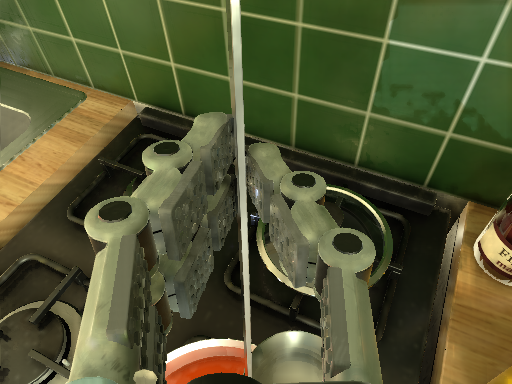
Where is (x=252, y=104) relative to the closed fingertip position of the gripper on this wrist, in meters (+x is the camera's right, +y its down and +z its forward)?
(0.000, -0.137, 0.487)

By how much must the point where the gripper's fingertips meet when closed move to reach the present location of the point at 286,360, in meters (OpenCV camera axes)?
(0.029, 0.133, 0.143)

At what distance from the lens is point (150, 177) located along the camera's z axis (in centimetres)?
10.8

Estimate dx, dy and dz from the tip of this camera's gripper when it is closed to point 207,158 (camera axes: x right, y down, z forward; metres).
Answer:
(-0.009, -0.004, -0.026)

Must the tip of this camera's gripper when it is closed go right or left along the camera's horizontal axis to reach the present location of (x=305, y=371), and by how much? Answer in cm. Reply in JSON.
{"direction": "right", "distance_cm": 4.3}

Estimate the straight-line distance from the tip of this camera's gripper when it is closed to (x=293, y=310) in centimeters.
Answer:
35.7

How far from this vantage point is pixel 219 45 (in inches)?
22.67

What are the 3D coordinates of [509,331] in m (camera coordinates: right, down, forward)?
(0.299, 0.165, 0.456)

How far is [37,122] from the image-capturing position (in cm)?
73.0

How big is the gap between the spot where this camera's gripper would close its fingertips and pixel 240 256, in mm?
48

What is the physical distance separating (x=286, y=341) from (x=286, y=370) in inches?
0.85

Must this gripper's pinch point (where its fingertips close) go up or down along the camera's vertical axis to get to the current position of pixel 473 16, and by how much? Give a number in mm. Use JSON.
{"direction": "up", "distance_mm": 177}

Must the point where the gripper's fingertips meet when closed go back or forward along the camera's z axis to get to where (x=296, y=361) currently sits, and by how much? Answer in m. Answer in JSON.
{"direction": "forward", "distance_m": 0.143}

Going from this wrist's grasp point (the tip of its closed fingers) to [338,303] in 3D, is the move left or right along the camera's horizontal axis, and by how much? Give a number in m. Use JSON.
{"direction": "right", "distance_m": 0.025}

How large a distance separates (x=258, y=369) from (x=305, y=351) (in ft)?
0.123

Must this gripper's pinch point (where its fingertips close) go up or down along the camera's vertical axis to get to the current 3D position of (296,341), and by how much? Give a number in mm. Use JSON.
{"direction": "down", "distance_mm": 117}

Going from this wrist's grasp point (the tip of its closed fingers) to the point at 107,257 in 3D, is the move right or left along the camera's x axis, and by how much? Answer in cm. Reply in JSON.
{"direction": "left", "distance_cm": 2.5}

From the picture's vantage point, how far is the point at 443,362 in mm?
437

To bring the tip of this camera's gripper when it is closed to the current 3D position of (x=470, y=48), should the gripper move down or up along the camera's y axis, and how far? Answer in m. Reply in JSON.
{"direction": "up", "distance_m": 0.153}
